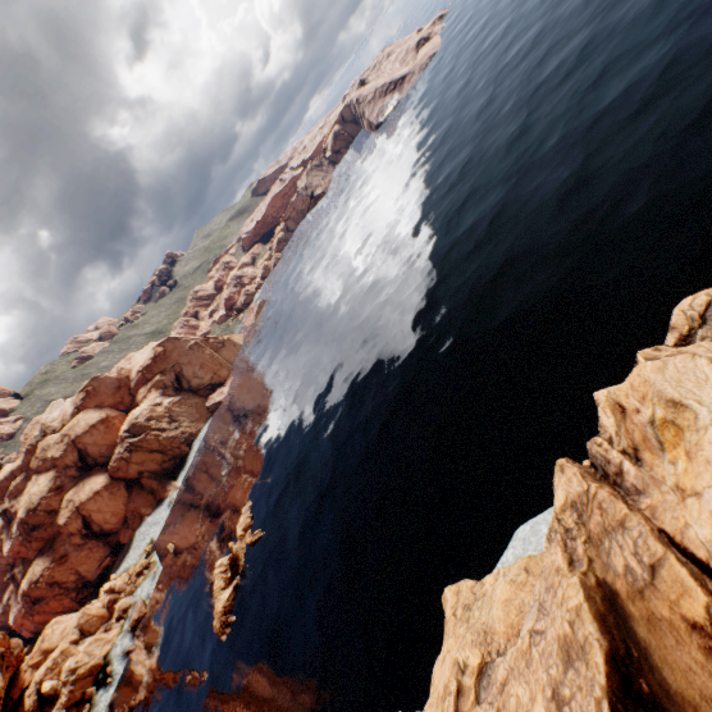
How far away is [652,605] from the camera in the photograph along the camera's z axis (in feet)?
32.1

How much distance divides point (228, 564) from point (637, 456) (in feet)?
173

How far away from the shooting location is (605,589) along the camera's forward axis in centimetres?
1173

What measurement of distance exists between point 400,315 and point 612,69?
122ft

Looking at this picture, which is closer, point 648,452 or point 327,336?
point 648,452

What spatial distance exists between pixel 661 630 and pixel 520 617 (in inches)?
427

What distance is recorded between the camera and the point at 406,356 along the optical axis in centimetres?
4910

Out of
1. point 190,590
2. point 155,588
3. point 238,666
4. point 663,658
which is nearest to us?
point 663,658

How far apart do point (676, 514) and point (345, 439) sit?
41496 mm

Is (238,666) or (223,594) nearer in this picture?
(238,666)

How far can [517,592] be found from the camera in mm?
21666

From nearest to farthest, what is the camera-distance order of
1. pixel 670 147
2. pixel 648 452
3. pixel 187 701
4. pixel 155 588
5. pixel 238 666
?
pixel 648 452
pixel 670 147
pixel 238 666
pixel 187 701
pixel 155 588

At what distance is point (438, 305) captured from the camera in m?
49.6

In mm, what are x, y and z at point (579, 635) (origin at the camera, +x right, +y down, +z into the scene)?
(5985, 7495, 10897)

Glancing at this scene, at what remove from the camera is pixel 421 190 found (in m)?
74.2

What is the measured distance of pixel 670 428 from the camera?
1066 centimetres

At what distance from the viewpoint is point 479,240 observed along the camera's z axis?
50244 millimetres

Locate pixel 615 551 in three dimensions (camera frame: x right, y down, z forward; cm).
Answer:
(732, 551, 1151)

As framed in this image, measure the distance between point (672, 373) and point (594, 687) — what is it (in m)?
8.02

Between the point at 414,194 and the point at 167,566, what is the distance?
81.6 meters

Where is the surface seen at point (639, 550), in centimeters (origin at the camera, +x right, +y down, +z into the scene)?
(722, 493, 1037)

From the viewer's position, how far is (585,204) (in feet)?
128

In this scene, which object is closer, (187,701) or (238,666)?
(238,666)
